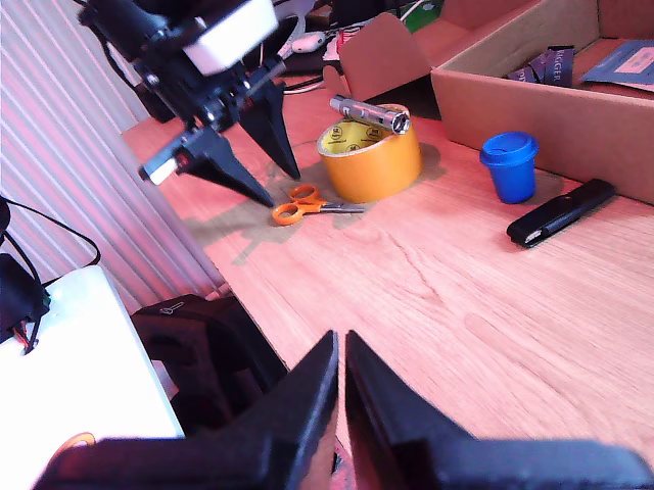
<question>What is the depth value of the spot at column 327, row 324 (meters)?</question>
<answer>Approximately 0.313 m</answer>
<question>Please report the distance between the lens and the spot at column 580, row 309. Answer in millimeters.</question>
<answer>Approximately 248 mm</answer>
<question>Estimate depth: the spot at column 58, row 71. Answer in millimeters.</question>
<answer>Approximately 966 mm</answer>
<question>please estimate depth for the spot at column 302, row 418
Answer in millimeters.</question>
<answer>Approximately 84 mm</answer>
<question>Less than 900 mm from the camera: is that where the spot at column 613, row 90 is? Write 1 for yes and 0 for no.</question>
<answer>1</answer>
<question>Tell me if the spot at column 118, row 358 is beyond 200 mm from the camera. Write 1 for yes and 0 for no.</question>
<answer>1</answer>
